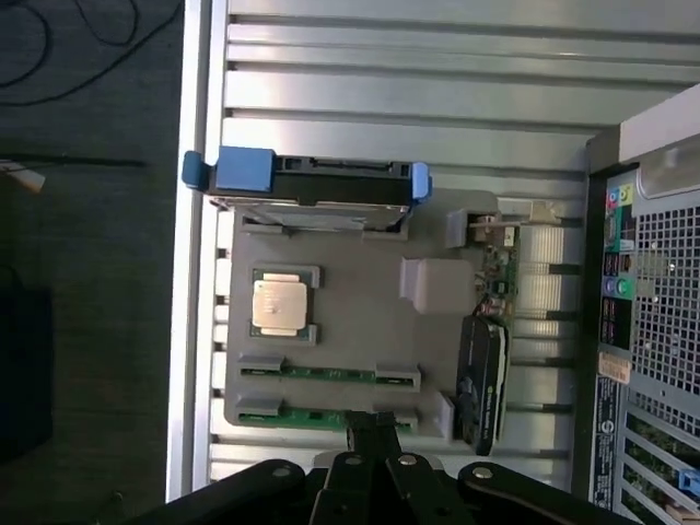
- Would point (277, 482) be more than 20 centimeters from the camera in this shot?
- No
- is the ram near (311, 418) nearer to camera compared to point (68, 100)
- Yes
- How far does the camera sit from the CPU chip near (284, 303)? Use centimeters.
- 34.4 centimeters
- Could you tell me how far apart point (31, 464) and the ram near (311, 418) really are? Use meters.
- 1.311 meters
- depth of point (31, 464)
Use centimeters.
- 121.4 centimeters
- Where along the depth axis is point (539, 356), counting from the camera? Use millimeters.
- 365 millimeters
